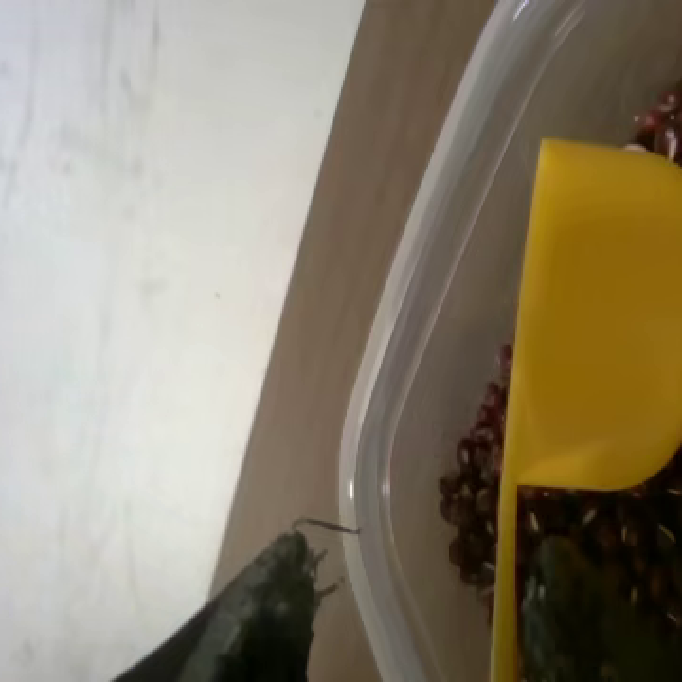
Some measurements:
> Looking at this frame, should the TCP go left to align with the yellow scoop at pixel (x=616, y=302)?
No.
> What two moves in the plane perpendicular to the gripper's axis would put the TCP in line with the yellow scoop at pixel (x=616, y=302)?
Right 3.1 cm; up 3.5 cm.
